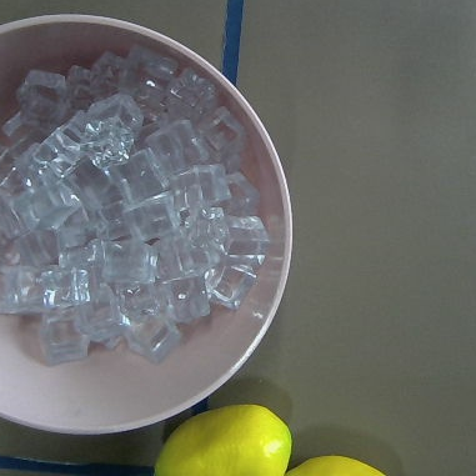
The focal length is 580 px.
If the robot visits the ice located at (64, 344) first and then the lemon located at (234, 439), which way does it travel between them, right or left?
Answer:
right
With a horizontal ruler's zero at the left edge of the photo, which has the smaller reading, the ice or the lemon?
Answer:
the ice
